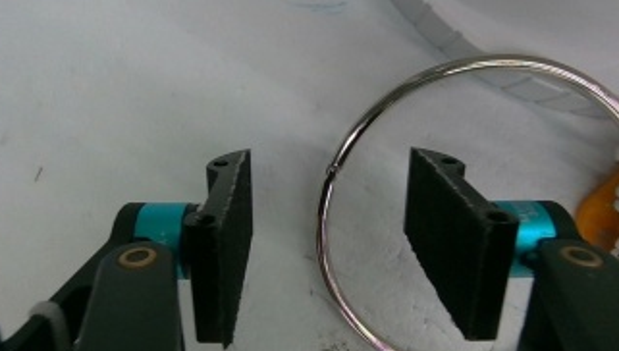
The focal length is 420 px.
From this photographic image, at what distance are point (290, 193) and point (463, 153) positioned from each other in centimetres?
5.0

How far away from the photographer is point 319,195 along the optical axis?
119mm

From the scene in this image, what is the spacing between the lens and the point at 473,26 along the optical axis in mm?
105

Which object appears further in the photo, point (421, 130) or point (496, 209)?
point (421, 130)

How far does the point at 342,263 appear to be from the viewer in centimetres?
12.0

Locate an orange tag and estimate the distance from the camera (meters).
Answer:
[604, 211], 0.116 meters

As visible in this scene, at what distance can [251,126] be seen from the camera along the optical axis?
0.117 meters

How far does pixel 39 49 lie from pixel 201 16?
0.048 meters

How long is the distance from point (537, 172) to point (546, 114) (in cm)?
1.6

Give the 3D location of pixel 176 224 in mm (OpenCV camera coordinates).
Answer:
(-24, 9, 73)

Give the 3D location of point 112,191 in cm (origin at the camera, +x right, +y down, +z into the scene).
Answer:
(-5.7, 0.5, 11.8)

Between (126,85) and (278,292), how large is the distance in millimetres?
74

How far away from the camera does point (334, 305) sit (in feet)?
0.398

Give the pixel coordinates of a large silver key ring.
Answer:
[326, 203]

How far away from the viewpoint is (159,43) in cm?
11.6

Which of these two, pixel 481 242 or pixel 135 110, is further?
pixel 135 110

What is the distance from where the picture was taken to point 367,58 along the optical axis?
116mm

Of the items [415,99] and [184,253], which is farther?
[415,99]

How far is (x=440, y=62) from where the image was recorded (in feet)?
0.383
